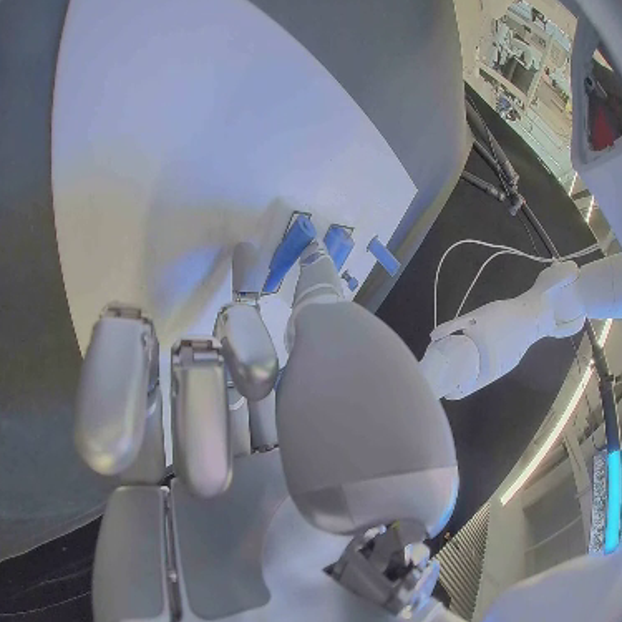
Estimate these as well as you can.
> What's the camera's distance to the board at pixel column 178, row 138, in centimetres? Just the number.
6.6
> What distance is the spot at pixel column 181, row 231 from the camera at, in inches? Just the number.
3.6
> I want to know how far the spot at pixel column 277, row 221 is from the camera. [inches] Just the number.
5.4
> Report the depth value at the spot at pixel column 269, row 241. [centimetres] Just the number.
14.2
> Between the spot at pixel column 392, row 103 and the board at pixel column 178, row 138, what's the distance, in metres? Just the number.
0.168
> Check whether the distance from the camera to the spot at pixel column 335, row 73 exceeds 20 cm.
No
